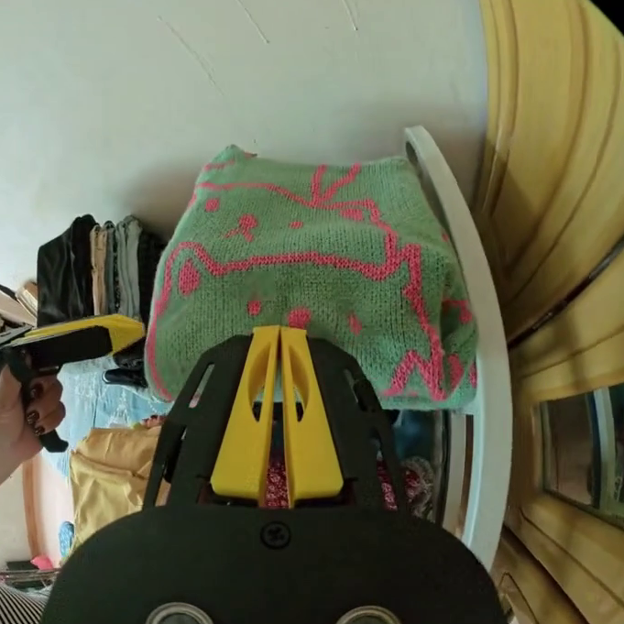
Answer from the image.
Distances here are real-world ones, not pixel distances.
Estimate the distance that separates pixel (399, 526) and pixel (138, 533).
Roughly 58 millimetres

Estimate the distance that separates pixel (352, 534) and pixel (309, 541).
Roughly 10 millimetres

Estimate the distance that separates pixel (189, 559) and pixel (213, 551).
Roughly 5 millimetres

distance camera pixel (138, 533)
Roughly 33 millimetres

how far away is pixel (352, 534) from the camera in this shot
Roughly 41 millimetres

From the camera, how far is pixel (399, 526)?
Roughly 43 millimetres

